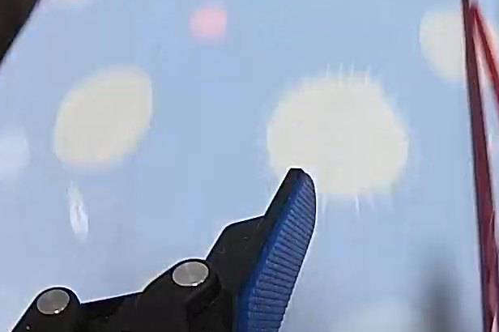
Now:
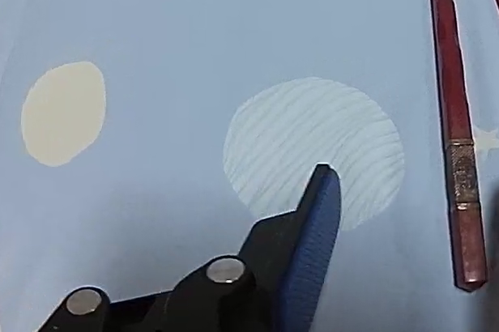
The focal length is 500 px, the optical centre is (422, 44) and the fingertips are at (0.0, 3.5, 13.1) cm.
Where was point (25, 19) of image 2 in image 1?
[116, 224]
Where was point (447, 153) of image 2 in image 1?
out of view
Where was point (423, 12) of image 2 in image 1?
[472, 249]
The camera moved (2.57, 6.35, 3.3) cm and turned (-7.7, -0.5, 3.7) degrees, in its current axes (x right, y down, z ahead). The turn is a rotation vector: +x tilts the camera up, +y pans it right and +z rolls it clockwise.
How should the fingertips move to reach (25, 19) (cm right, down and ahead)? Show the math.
Match in image 1: (116, 224)
Lens distortion: too large to triangulate
Depth by eye ≈ 13.4 cm
Right of the camera ≈ -13.9 cm
Down from the camera ≈ -0.9 cm
Offset = (right, down, depth) - fingertips = (-13.9, -0.9, 13.4) - (0.0, 3.5, 13.1) = (-13.9, -4.4, 0.3) cm
Between the fingers? no
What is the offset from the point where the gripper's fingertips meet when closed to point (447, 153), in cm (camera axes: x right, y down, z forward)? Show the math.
Match in image 1: out of view, so can't triangulate
Depth by eye ≈ 13.4 cm
Right of the camera = (x - centre x) · depth / focal length = (447 - 422) · 13.4 / 500 = 0.7 cm
Down from the camera = (y - centre y) · depth / focal length = (153 - 44) · 13.4 / 500 = 2.9 cm
Offset = (right, down, depth) - fingertips = (0.7, 2.9, 13.4) - (0.0, 3.5, 13.1) = (0.7, -0.6, 0.3) cm
Between the fingers? yes
